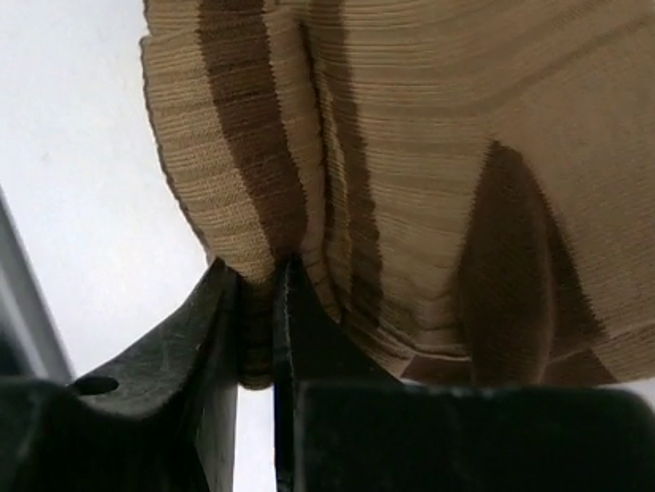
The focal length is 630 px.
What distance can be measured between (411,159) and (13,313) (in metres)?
0.179

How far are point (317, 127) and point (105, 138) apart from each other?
0.257 ft

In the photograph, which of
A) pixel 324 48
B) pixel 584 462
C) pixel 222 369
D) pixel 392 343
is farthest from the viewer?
pixel 392 343

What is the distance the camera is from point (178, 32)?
0.374 feet

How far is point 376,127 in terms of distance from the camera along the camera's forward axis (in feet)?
0.391

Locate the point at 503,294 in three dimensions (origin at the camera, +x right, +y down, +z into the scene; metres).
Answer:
(0.033, 0.009, 0.122)

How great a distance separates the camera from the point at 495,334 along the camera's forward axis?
0.125 m

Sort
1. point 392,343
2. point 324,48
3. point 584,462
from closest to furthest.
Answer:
point 584,462 < point 324,48 < point 392,343

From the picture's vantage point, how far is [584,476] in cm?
3.3

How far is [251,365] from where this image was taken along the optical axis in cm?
12.9

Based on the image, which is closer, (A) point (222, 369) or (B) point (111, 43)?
(A) point (222, 369)

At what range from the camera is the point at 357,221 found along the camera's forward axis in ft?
0.429

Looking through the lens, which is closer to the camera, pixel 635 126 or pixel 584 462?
pixel 584 462

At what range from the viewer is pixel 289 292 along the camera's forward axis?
11.6 centimetres

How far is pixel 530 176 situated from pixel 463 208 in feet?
0.043

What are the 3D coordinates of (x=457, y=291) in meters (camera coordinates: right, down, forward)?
(0.025, 0.009, 0.125)

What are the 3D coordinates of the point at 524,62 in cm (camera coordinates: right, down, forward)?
(3.4, -3.2, 10.8)

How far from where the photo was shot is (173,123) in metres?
0.118

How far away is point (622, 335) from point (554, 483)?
0.332ft

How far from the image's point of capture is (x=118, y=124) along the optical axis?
0.168m

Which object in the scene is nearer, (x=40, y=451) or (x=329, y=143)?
(x=40, y=451)

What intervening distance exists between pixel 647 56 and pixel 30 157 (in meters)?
0.170
